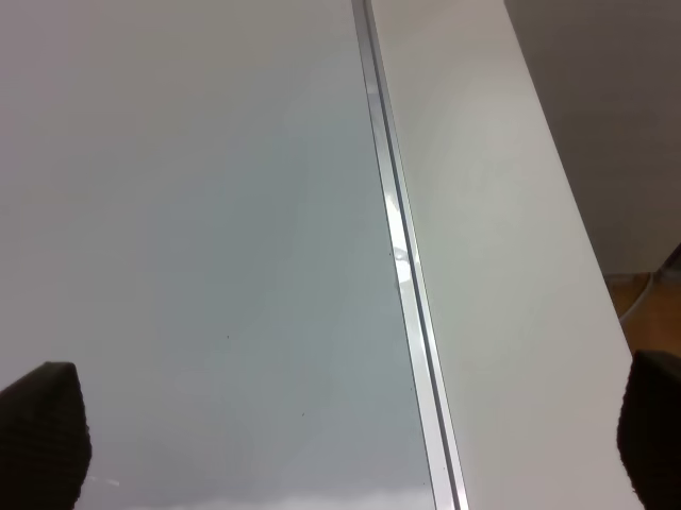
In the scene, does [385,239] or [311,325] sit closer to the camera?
[311,325]

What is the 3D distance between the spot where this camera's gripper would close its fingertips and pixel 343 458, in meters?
0.280

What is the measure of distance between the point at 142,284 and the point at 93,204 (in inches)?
3.31

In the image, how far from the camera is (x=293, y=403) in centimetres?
40.3

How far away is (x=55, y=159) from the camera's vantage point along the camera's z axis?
0.507m

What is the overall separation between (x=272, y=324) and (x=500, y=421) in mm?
159

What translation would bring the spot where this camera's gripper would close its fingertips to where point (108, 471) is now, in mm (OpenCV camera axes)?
(-134, 91, 247)

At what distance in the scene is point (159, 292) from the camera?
17.42 inches

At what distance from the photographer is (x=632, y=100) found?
1.055m

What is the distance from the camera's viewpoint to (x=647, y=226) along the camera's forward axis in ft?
4.400

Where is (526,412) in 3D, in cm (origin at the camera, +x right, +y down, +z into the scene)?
(11.7, 10.0, 41.6)

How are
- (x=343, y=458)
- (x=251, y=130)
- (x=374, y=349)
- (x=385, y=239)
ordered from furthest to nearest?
(x=251, y=130) > (x=385, y=239) > (x=374, y=349) > (x=343, y=458)

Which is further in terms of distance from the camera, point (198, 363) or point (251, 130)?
point (251, 130)

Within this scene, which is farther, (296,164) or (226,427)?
(296,164)

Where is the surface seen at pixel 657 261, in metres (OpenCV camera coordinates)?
(0.690, 0.013, 1.438)

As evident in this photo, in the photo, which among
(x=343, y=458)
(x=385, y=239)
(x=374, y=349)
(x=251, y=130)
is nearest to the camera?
(x=343, y=458)

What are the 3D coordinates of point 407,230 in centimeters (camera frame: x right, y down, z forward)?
(4.9, -2.0, 49.9)

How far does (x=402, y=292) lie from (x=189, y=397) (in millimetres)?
163

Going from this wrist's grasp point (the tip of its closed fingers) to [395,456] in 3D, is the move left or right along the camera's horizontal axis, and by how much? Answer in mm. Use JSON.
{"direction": "right", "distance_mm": 29}

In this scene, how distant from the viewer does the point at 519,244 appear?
50.1 cm

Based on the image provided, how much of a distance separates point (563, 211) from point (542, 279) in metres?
0.076

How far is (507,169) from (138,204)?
0.301 meters

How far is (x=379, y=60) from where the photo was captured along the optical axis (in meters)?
0.626

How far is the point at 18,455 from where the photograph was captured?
9.6 cm

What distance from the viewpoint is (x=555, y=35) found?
0.963 meters

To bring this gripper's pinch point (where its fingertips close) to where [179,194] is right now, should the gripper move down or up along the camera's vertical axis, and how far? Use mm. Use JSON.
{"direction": "up", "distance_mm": 77}

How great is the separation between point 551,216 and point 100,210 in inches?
13.72
